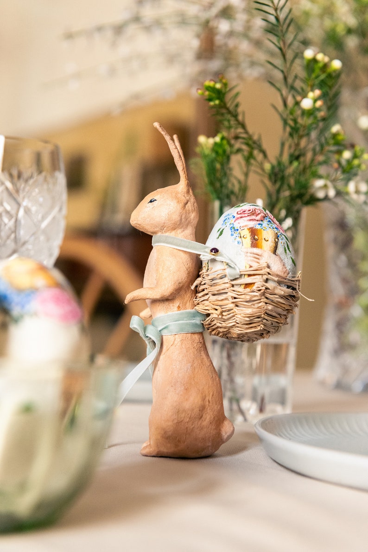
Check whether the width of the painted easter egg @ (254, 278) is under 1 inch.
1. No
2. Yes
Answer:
1
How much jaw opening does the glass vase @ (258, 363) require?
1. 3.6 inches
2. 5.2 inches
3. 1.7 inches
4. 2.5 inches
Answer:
4
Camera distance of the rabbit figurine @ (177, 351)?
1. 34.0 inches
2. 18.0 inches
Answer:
2
